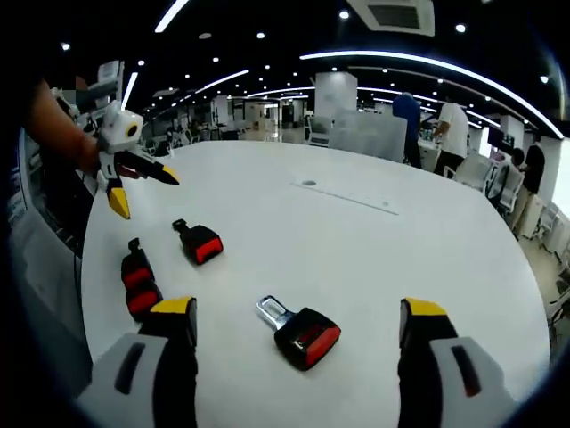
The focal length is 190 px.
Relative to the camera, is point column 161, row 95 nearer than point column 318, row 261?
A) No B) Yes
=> A) No
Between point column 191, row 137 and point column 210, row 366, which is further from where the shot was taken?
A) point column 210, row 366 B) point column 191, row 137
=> B) point column 191, row 137
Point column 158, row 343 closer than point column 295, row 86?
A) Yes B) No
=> A) Yes
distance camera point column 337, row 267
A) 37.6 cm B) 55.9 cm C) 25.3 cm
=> C) 25.3 cm
